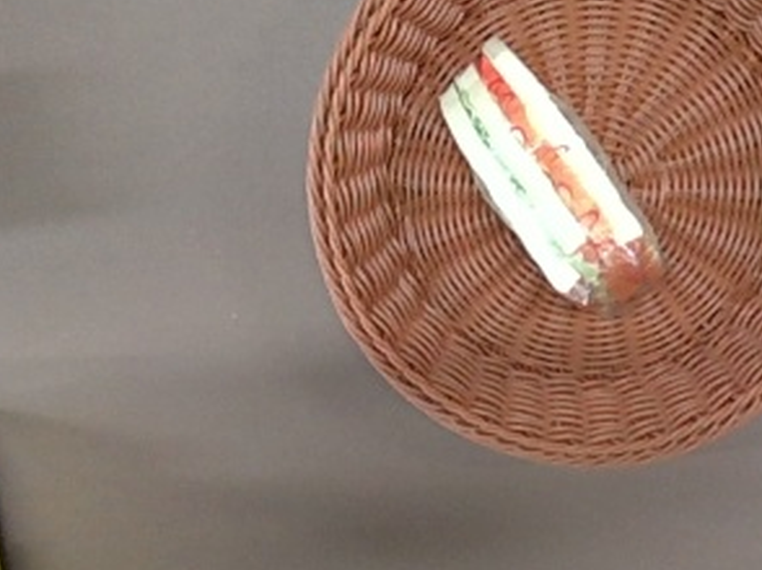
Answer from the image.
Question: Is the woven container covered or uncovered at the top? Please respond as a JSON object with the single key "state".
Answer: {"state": "uncovered"}

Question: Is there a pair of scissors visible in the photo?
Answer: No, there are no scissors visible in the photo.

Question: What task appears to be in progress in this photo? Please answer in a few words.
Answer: Placing or picking up a food item

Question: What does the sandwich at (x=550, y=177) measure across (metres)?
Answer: 0.053 m

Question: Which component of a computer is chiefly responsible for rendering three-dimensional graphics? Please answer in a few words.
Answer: The graphics processing unit (GPU)

